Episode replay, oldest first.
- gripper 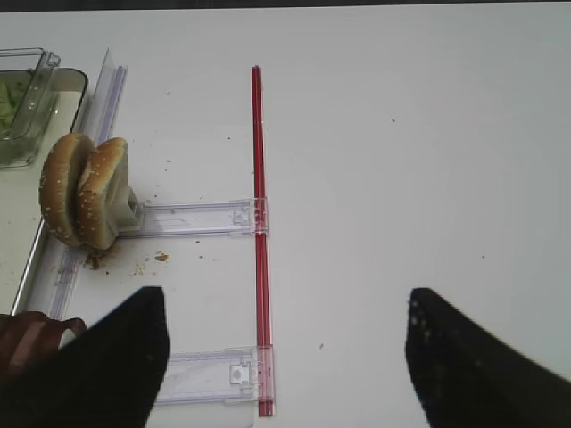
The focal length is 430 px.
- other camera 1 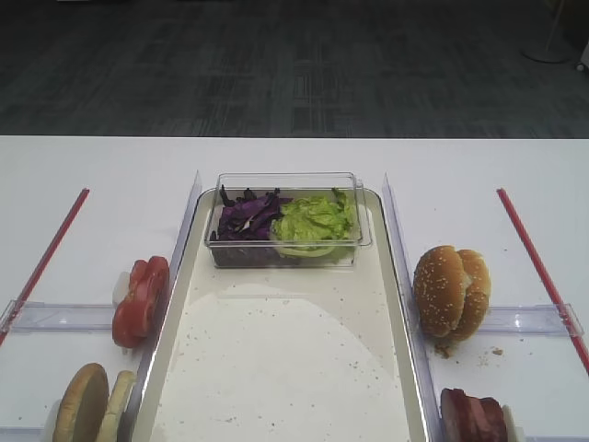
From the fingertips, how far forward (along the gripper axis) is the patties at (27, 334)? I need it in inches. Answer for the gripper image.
~4.2 inches
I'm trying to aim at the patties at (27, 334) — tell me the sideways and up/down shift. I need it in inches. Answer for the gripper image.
5.9 inches left, 3.5 inches down
